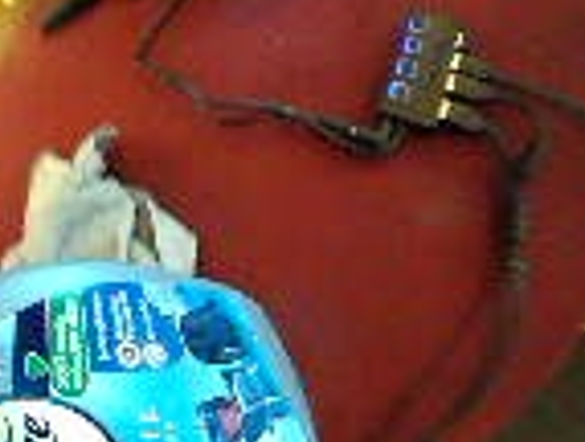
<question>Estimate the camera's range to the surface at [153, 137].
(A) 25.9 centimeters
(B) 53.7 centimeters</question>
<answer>(A) 25.9 centimeters</answer>
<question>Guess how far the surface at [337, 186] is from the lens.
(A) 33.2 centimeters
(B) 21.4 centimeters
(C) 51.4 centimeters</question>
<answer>(B) 21.4 centimeters</answer>
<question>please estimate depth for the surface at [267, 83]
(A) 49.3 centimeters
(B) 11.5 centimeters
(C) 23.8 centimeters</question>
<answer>(C) 23.8 centimeters</answer>
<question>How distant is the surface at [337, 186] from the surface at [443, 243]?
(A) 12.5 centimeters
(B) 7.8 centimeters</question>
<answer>(B) 7.8 centimeters</answer>
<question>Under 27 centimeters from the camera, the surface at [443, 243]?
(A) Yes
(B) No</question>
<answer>(A) Yes</answer>
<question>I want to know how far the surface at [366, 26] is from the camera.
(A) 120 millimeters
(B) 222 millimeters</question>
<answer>(B) 222 millimeters</answer>
